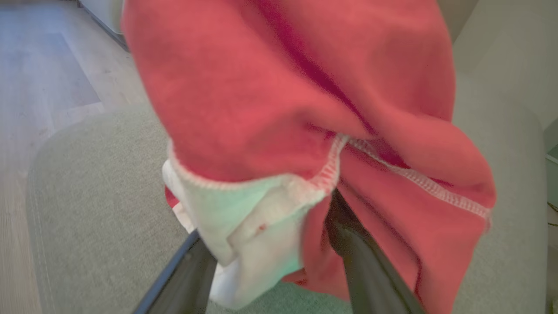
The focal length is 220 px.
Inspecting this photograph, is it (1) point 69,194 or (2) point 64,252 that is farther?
(1) point 69,194

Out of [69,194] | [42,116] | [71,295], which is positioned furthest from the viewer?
[42,116]

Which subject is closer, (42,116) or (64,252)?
(64,252)

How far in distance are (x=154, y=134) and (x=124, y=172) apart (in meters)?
0.059

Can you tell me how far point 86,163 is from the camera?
222mm

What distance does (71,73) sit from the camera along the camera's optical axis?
1.116m

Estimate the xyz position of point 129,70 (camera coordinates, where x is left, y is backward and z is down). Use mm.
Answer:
(838, -1203, -488)

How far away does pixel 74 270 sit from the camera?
15.4 centimetres

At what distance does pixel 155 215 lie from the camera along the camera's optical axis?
0.586 feet

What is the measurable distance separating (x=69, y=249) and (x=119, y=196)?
51mm

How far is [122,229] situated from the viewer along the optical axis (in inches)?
6.80

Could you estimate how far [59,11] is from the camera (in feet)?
6.555

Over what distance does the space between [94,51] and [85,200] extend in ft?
5.526

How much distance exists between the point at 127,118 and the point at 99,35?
1910mm

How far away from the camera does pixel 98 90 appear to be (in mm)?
1022

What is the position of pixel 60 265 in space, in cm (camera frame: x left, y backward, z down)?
(16.2, -15.5, 8.0)

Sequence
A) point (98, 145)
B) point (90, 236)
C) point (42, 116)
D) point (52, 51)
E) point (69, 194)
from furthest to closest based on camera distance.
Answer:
point (52, 51), point (42, 116), point (98, 145), point (69, 194), point (90, 236)

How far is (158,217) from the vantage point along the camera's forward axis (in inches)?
6.96

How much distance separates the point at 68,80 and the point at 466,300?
62.59 inches

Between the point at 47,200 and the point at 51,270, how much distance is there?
71mm

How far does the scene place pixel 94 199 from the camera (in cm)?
19.4

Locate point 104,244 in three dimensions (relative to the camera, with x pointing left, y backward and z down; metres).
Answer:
(0.135, -0.166, 0.068)

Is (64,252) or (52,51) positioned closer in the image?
(64,252)
